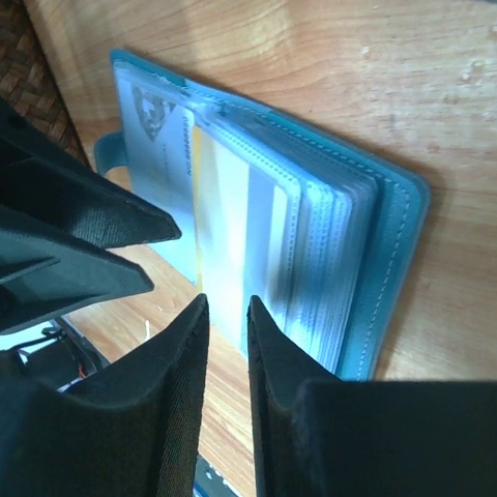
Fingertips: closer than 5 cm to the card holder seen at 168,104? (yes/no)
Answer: No
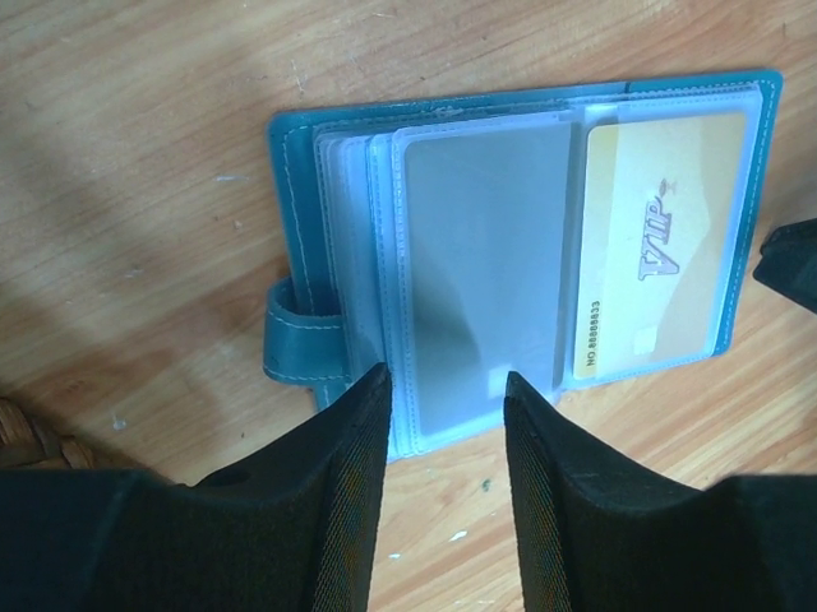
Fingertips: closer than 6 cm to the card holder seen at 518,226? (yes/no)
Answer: Yes
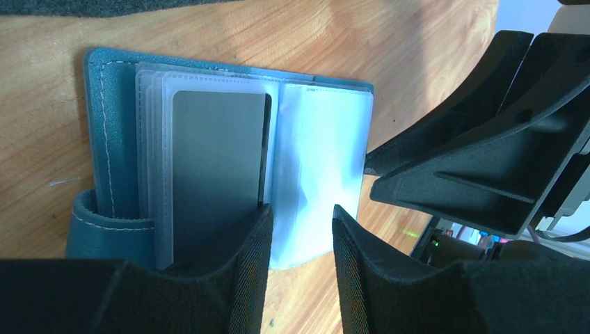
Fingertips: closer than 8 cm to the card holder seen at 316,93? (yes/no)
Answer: Yes
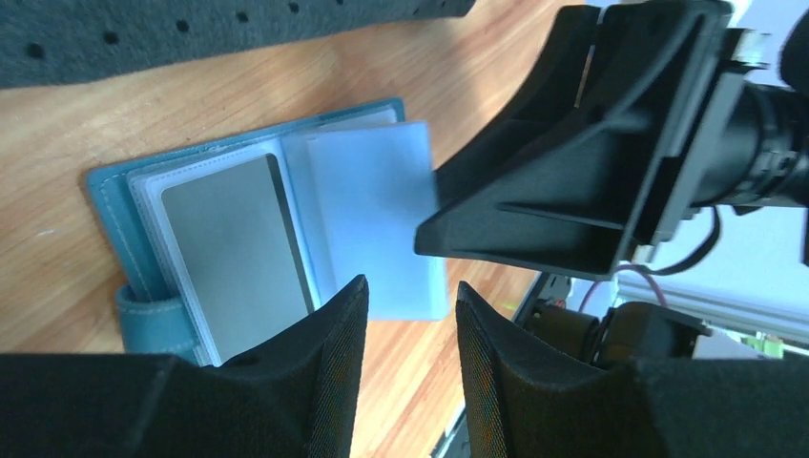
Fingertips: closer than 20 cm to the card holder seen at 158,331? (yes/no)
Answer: Yes
